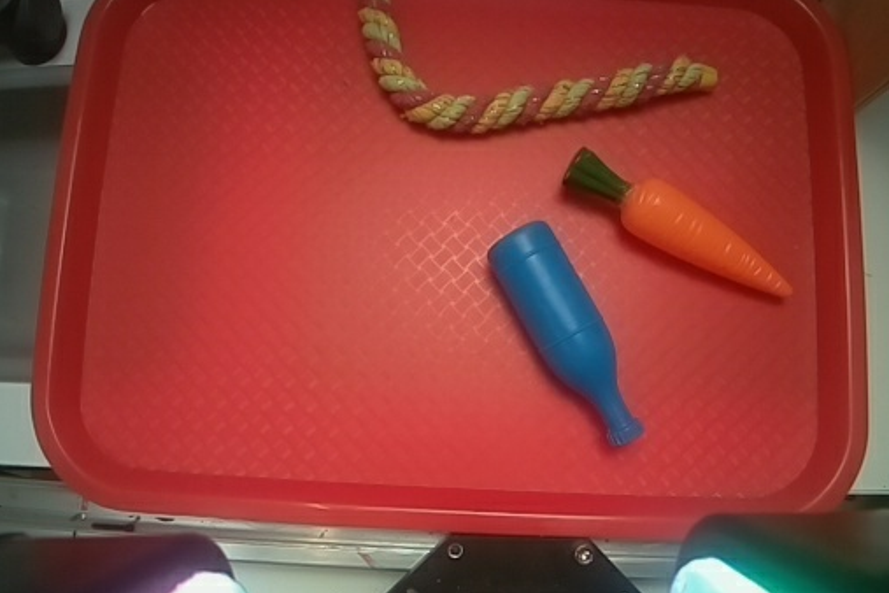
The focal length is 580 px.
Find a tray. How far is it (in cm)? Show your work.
Pixel: (433, 490)
Edges: (55, 220), (860, 257)
Span in the image = √((860 − 55)² + (257 − 220)²) = 806 px
Real span ≈ 41.4 cm
Distance from the camera = focal length × real span ÷ span in the image = 580 × 41.4 ÷ 806 = 29.8 cm
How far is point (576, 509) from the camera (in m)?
0.275
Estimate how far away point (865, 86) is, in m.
0.282
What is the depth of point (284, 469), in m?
0.289
